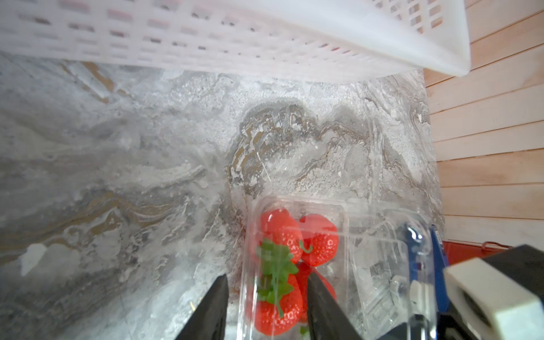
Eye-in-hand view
Input: Estimate depth: pixel 112,155. Roughly is fine. Answer in a sentence.
Output: It's about 105 millimetres away.
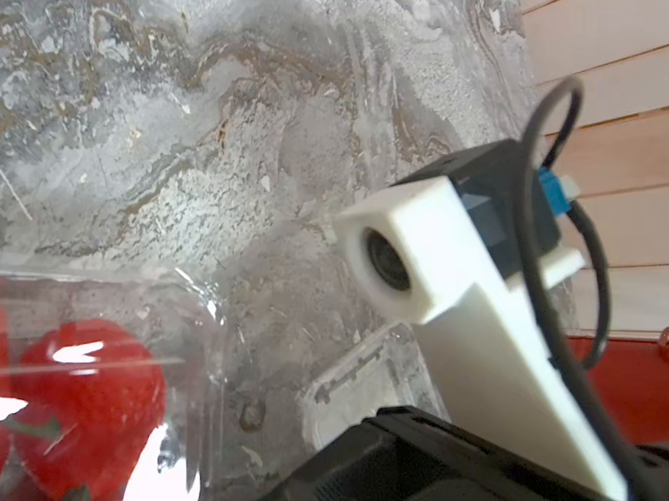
Input: Estimate depth: pixel 239,150. Roughly is fine. Answer in a sentence.
Output: It's about 187 millimetres away.
